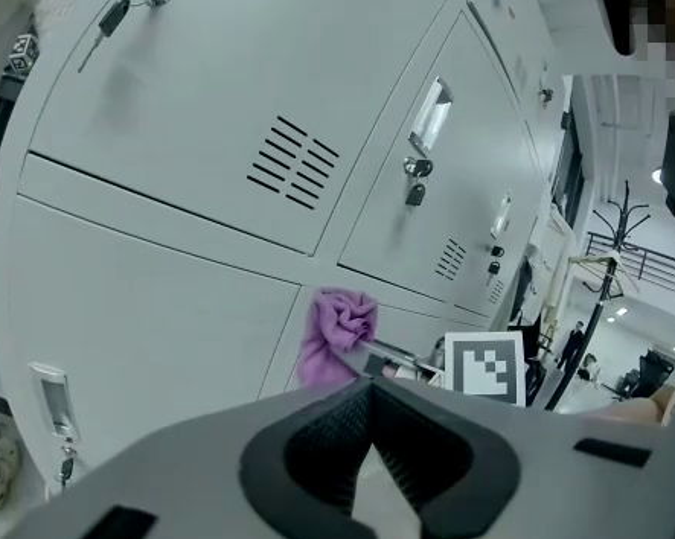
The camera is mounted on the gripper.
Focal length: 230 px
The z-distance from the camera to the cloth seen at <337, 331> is 223 mm.
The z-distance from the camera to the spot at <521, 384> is 133 mm.
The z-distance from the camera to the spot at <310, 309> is 251 mm.
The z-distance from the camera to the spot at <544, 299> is 1056 mm.
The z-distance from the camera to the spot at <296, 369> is 269 mm.
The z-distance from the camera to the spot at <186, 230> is 168 mm.
